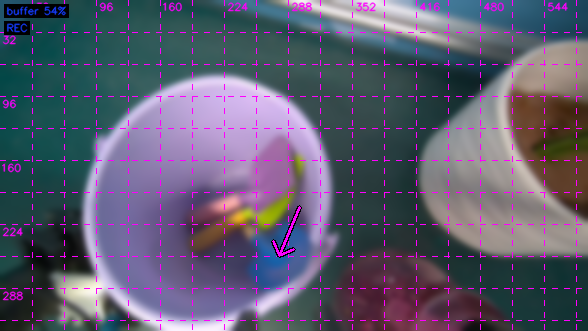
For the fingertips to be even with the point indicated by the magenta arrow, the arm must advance 8 cm.
